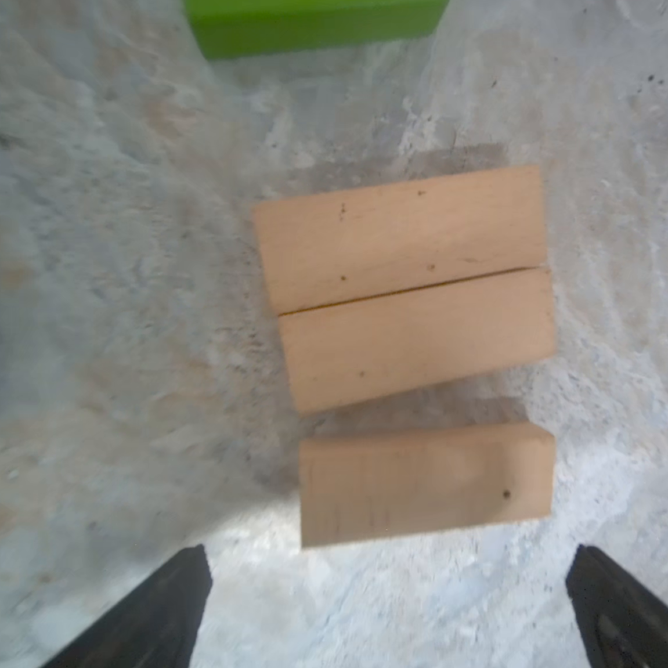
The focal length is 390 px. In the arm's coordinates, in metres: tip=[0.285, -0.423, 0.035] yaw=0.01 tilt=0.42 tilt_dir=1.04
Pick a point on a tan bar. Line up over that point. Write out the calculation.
Tan bar: pixel (426, 484)
Going straight down, the gripper lands at: (374, 535)
Error right in the picture ≈ 0.015 m
Error up in the picture ≈ 0.013 m
Picture right, in the arm's axes = (cos(yaw), sin(yaw)) = (cos(0.01), sin(0.01)) = (1.000, 0.010)
Picture up, in the arm's axes = (-sin(yaw), cos(yaw)) = (-0.010, 1.000)
Move = error right × picture right + error up × picture up = 0.015 × (1.000, 0.010) + 0.013 × (-0.010, 1.000) = (0.015, 0.013) m
Target = tip + move = (0.285, -0.423) + (0.015, 0.013) = (0.300, -0.410) m
Length of the move = √(0.015² + 0.013²) = 0.01985 m
Lined up before the move (within 0.02 m)? 0.01985 < 0.02, so yes
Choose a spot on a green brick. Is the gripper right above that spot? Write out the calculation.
Green brick: pixel (312, 13)
Going straight down, the gripper lands at: (374, 535)
Error right in the picture ≈ -0.014 m
Error up in the picture ≈ 0.120 m
Picture right, in the arm's axes = (cos(yaw), sin(yaw)) = (cos(0.01), sin(0.01)) = (1.000, 0.010)
Picture up, in the arm's axes = (-sin(yaw), cos(yaw)) = (-0.010, 1.000)
Move = error right × picture right + error up × picture up = -0.014 × (1.000, 0.010) + 0.120 × (-0.010, 1.000) = (-0.015, 0.120) m
Target = tip + move = (0.285, -0.423) + (-0.015, 0.120) = (0.270, -0.303) m
Length of the move = √((-0.015)² + 0.120²) = 0.121 m
Lined up (within 0.02 m)? 0.121 ≥ 0.02, so no
